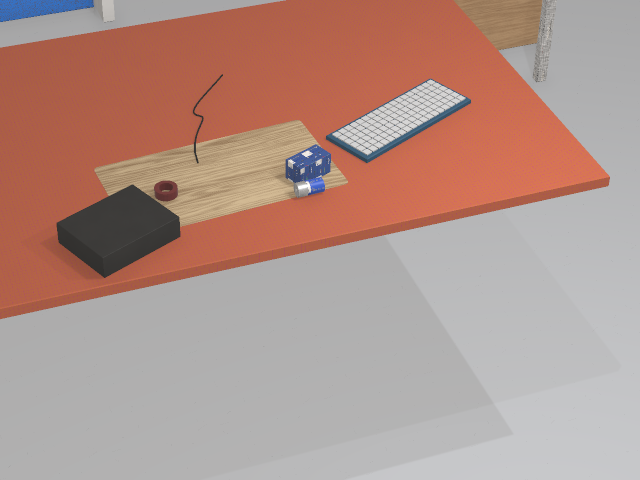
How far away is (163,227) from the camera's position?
2997 millimetres

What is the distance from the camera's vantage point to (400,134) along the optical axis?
3.34 m

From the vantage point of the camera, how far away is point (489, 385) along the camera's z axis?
13.321 ft

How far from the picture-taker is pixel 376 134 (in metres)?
3.33

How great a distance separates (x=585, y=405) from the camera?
4.00 m

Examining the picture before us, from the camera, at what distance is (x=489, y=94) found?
3.50m

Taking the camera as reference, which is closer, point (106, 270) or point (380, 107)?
point (106, 270)

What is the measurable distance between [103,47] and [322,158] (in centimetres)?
76.6

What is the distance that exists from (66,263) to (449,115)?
99.7 centimetres

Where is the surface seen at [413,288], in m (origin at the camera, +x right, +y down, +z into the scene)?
(0.281, 0.146, 4.381)

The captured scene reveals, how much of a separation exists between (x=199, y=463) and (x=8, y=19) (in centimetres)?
242.6

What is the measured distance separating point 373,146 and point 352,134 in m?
0.07

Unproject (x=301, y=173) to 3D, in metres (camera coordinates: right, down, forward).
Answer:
(-0.040, -0.145, 3.170)

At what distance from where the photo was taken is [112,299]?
431.6cm

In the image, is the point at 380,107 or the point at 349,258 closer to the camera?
the point at 380,107

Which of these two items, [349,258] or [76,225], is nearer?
[76,225]

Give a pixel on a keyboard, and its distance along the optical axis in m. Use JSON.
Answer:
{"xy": [398, 120], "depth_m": 3.379}

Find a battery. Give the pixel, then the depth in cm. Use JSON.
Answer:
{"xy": [309, 187], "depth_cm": 315.0}

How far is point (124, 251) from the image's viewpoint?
294.5 cm
